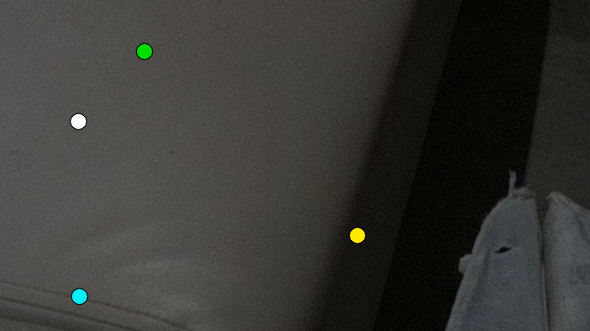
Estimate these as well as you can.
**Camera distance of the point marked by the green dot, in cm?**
42.5 cm

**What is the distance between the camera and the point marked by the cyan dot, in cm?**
34.3 cm

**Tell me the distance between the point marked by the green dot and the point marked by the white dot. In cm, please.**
5.3 cm

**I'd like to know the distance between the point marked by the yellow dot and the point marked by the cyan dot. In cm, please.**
14.7 cm

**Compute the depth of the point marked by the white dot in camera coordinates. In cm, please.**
40.1 cm

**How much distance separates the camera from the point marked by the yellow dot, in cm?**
41.9 cm

